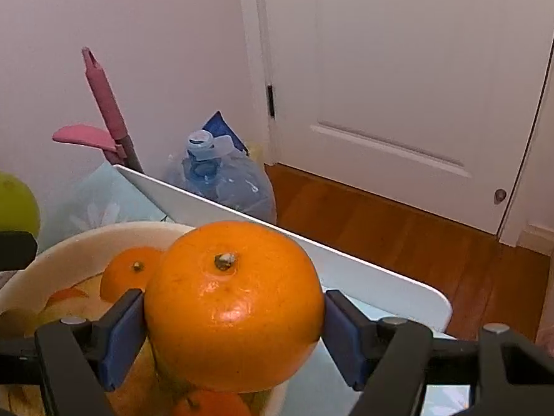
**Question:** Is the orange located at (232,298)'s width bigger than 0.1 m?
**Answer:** nope

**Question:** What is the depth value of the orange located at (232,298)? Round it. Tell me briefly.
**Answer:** I'd estimate 0.11 m.

